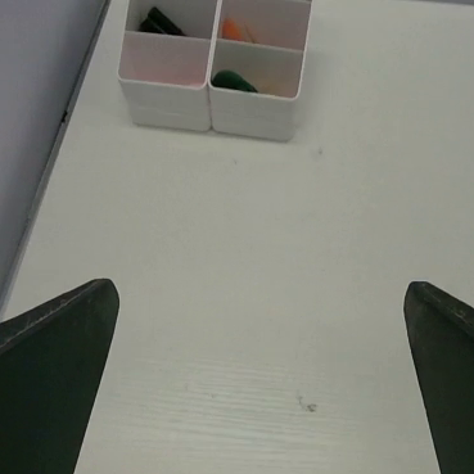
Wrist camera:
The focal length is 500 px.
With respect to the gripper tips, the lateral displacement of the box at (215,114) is 7 centimetres to the left.
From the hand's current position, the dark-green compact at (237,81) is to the left.
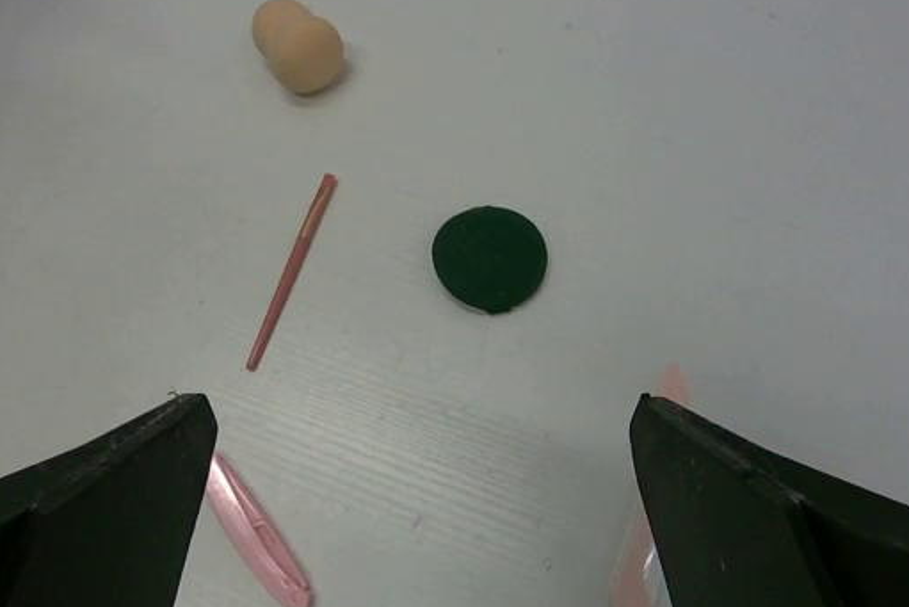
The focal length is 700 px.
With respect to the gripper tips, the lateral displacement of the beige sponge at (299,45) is 6 centimetres to the left.
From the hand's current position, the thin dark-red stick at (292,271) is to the left.
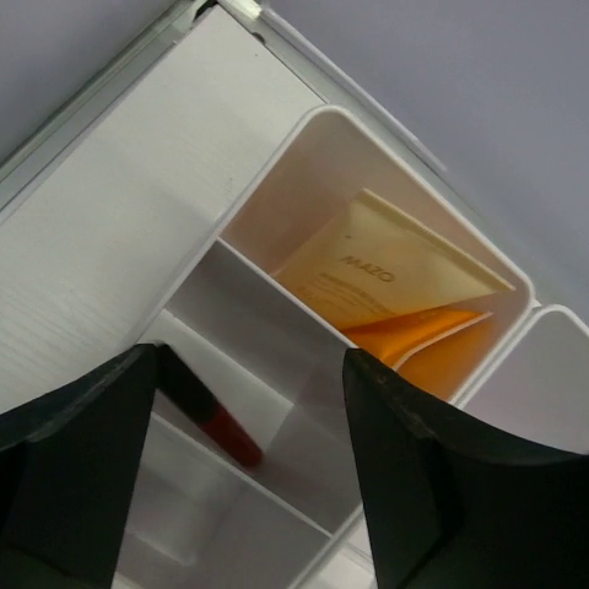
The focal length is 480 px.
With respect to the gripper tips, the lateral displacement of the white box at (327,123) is 2 centimetres to the right.
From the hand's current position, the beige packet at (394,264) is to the right.
